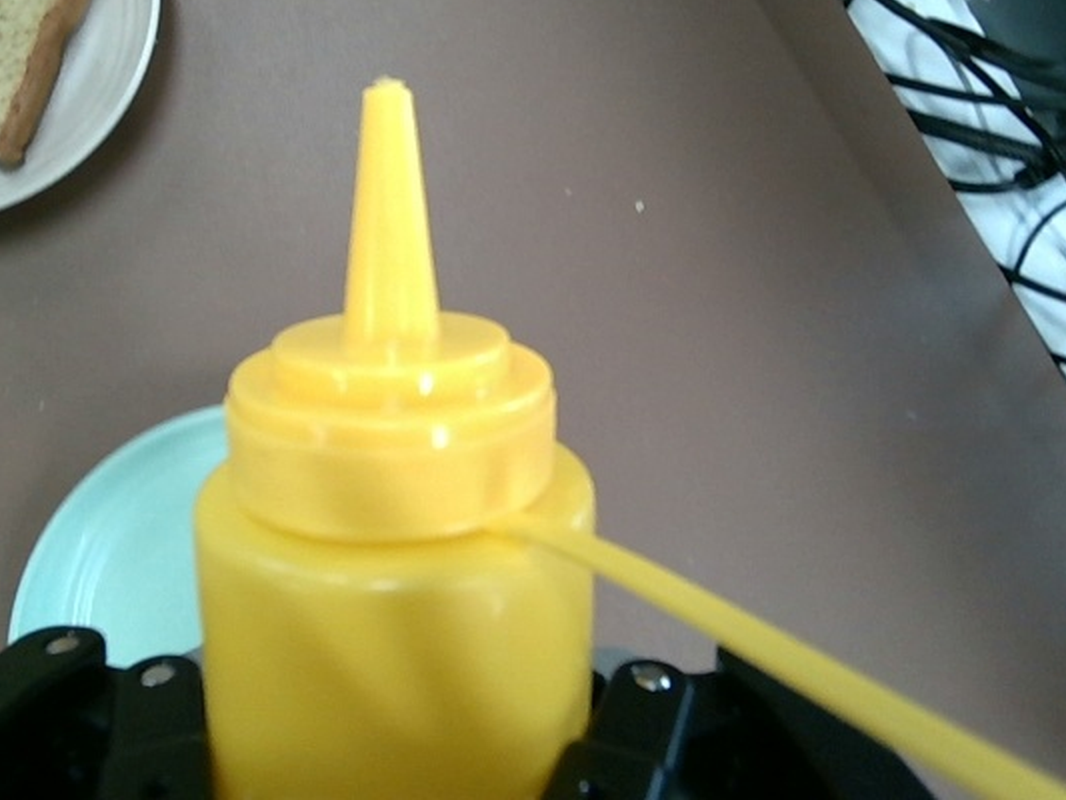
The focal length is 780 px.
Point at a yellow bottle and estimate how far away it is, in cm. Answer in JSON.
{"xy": [399, 651], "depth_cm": 8.3}
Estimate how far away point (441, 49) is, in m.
0.36
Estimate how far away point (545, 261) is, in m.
0.36
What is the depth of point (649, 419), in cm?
37.0
